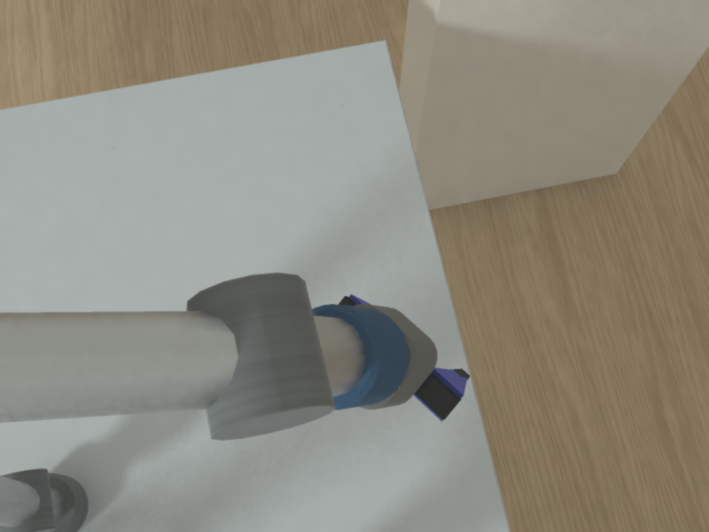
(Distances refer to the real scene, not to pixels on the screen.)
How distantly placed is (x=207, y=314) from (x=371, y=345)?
10.1 cm

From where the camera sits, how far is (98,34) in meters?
1.936

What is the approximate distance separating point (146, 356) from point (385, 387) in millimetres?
153

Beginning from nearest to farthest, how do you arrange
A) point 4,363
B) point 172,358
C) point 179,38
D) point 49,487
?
1. point 4,363
2. point 172,358
3. point 49,487
4. point 179,38

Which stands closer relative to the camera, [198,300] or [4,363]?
[4,363]

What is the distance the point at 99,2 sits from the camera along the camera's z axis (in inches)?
77.25

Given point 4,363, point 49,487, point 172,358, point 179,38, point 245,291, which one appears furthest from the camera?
point 179,38

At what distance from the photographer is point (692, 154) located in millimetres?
1844

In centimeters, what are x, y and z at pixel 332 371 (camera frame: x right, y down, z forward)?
(-1.0, 4.7, 37.5)

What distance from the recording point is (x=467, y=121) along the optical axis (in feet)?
4.685

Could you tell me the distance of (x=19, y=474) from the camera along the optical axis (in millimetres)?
774

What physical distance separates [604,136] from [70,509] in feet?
3.942

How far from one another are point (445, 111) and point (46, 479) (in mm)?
862

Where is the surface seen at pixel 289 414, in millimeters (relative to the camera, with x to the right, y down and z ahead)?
(-26, 59, 331)

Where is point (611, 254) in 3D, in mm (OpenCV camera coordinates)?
(546, -25, 1772)

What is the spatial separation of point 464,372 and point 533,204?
1.304 metres

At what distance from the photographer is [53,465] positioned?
2.928 ft

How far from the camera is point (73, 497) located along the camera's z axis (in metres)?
0.849

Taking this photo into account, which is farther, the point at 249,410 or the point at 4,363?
the point at 249,410

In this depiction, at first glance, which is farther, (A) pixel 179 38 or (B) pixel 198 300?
(A) pixel 179 38

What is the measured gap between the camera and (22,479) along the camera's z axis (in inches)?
30.45

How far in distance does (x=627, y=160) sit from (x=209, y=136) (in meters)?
1.140

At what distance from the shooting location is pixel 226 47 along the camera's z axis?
75.80 inches
